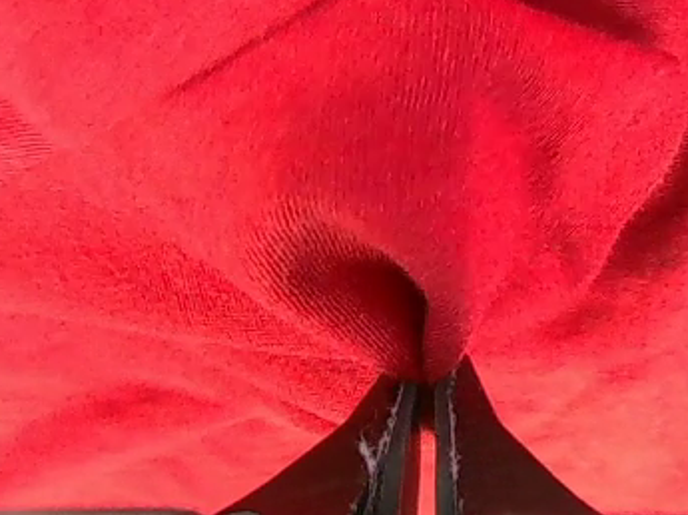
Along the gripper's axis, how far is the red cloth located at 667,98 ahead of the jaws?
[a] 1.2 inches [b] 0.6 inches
[a]
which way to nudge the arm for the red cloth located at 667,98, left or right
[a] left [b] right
[b]
